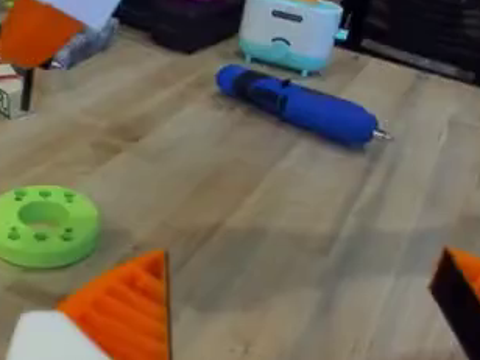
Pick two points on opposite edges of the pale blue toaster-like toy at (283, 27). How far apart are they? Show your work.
Physical size ≈ 12.8 cm
Opposite edges: (243, 17), (333, 40)
Size in the image = √((333 − 243)² + (40 − 17)²) = 93 px
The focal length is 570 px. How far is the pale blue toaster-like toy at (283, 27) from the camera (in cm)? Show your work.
Depth = focal length × physical size / size in the image = 570 × 12.8 / 93 = 78.5 cm
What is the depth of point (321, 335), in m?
0.397
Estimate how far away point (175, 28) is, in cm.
80.2
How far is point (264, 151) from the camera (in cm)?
60.9
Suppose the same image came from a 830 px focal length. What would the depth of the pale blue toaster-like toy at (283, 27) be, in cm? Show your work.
Depth = focal length × physical size / size in the image = 830 × 12.8 / 93 = 114.2 cm
